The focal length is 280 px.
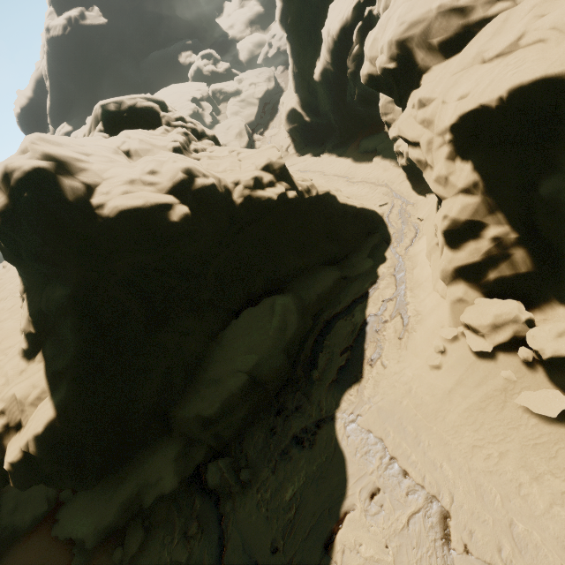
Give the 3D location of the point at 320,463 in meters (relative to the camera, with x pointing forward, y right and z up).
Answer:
(9.33, 1.27, -5.99)

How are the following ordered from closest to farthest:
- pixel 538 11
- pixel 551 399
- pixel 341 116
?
pixel 551 399, pixel 538 11, pixel 341 116

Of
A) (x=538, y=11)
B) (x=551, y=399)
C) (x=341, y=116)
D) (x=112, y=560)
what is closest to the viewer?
(x=551, y=399)

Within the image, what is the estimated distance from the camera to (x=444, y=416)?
28.2ft

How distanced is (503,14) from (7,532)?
25707mm

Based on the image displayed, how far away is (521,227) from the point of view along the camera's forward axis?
8.47 meters

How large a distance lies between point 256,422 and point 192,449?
264 cm

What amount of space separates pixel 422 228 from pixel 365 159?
43.8 feet

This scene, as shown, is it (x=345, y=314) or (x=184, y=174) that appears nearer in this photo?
(x=184, y=174)

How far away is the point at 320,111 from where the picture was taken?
34.2 meters

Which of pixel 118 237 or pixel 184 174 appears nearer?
pixel 118 237

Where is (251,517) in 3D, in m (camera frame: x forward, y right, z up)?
(9.06, -1.01, -7.55)

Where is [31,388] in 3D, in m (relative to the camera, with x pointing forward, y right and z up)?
(9.51, -8.45, -3.58)

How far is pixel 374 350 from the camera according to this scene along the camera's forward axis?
1143cm

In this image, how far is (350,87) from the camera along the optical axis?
24.2 meters

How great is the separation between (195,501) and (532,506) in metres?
9.95

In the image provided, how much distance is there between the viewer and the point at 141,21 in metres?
64.2

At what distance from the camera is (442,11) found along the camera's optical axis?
1005 centimetres

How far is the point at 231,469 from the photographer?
10.1 meters

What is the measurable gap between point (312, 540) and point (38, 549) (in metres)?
10.8

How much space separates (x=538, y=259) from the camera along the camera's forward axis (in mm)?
8336

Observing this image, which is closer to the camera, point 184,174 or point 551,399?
point 551,399

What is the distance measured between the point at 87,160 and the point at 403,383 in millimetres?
13039
